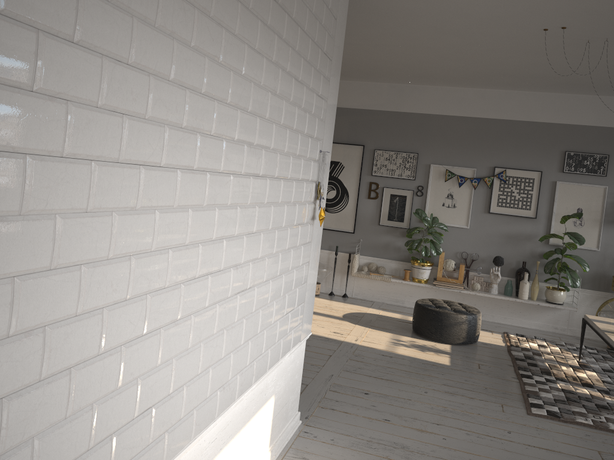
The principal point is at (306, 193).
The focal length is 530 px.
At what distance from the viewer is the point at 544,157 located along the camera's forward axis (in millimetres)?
6731

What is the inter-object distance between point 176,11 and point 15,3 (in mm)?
555

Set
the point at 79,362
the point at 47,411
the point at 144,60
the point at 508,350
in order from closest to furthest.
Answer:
the point at 47,411
the point at 79,362
the point at 144,60
the point at 508,350

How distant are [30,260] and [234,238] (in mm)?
1020

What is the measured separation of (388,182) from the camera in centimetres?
727

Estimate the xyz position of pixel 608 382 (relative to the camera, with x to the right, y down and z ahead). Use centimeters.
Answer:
(277, 174, 488)

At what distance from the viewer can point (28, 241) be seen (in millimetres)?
1045

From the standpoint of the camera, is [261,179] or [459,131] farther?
[459,131]

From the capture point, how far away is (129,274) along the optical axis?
1387 mm

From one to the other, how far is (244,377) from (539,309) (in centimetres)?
552

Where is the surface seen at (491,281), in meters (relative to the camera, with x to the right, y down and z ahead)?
(2.34, 1.12, 6.72)

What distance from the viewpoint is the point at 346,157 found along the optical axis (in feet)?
24.3

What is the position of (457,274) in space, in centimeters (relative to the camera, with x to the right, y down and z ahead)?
(199, 107, 702)

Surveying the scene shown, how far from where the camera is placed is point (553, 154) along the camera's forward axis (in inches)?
264

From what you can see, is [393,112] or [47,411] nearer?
[47,411]

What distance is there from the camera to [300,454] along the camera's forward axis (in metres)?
3.02

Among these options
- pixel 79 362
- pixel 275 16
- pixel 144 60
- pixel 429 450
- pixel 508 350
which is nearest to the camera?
pixel 79 362

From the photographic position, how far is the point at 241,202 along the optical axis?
2050 millimetres

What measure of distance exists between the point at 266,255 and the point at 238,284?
0.32m

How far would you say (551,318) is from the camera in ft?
22.0

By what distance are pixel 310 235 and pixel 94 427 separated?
1.90 metres

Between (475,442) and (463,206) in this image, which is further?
(463,206)

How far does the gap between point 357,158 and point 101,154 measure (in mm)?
6267
